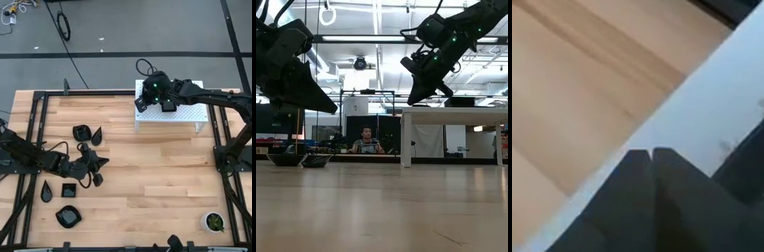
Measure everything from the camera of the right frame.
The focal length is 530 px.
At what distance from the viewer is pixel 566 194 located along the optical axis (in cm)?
28.7

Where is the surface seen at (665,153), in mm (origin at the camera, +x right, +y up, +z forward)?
(5, -5, 105)

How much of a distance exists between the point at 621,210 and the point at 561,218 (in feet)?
0.220

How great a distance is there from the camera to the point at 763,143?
13.0 centimetres

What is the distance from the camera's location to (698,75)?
14.9cm

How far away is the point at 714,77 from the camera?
14.8cm

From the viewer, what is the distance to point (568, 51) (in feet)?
1.035

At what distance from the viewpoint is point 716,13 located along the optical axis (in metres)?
0.312

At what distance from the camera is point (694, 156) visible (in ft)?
0.463

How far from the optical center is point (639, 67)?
30.6 centimetres

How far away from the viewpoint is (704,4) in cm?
31.4

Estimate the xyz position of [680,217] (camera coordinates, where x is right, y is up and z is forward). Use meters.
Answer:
(0.006, -0.013, 0.080)

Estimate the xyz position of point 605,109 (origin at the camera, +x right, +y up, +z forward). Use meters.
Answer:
(-0.019, 0.010, 0.300)

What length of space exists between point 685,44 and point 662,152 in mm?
210
